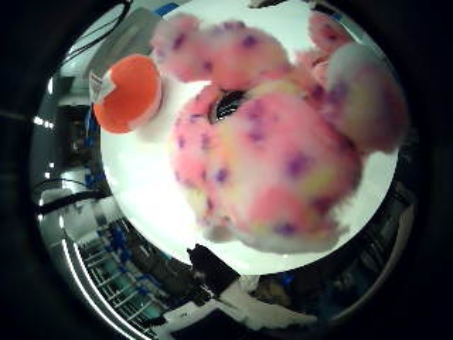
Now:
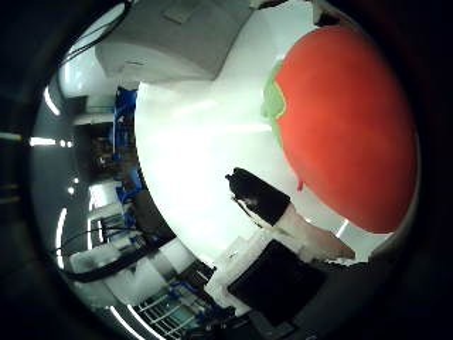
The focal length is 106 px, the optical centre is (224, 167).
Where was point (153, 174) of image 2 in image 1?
[104, 145]
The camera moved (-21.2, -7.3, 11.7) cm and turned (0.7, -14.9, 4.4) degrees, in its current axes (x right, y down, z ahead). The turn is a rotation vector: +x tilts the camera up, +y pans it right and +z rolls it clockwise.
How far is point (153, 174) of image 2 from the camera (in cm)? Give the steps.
In image 1: (104, 145)
Lens distortion: too large to triangulate
Estimated depth ≈ 27.9 cm
